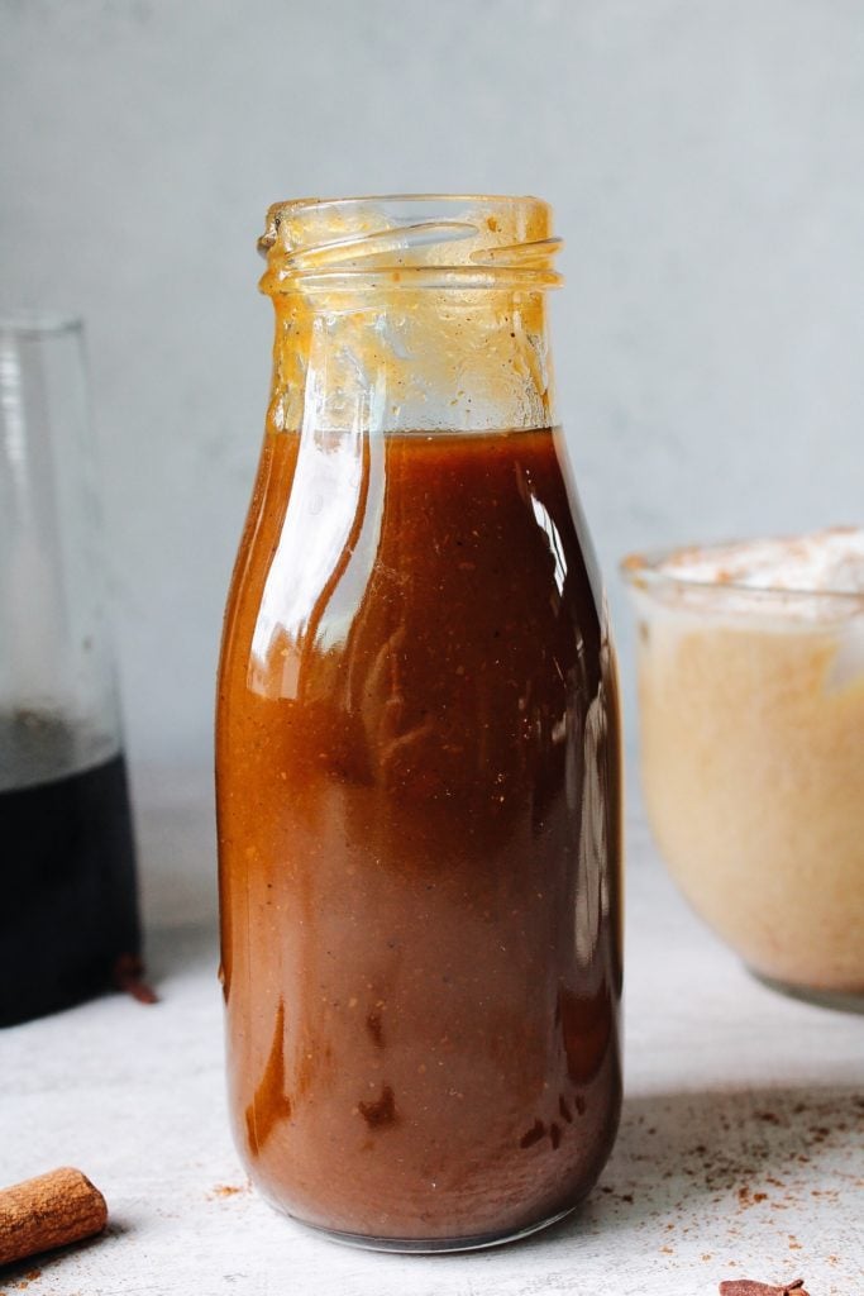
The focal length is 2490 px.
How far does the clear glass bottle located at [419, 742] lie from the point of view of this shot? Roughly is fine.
It's about 39 centimeters away.
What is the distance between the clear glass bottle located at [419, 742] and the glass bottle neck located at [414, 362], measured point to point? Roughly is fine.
My estimate is 6 centimeters.
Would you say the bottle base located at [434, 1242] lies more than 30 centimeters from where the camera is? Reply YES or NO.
YES
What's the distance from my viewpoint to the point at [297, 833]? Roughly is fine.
Roughly 39 centimeters from the viewpoint.
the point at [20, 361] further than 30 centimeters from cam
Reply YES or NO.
YES
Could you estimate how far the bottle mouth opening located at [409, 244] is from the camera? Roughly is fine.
That's 39 centimeters.
